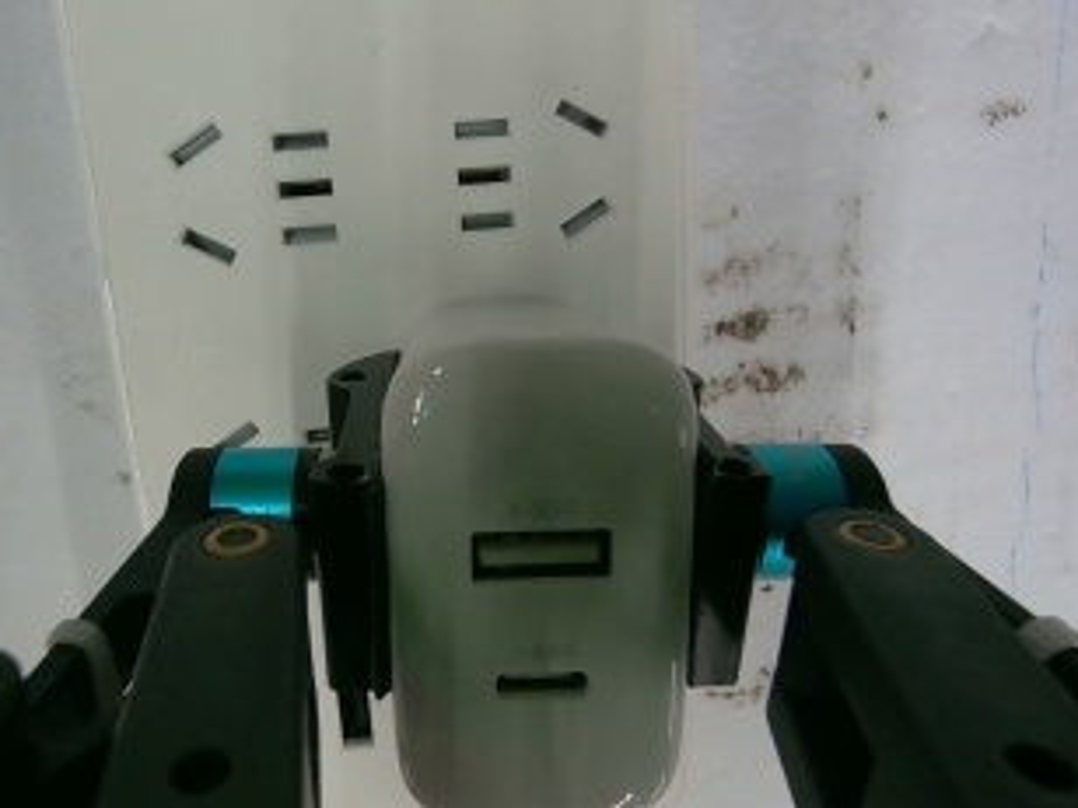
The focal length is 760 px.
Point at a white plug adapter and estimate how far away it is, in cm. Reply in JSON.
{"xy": [540, 410], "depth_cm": 7.9}
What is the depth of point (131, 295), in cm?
10.9
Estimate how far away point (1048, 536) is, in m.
0.16
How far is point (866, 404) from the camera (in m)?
0.15
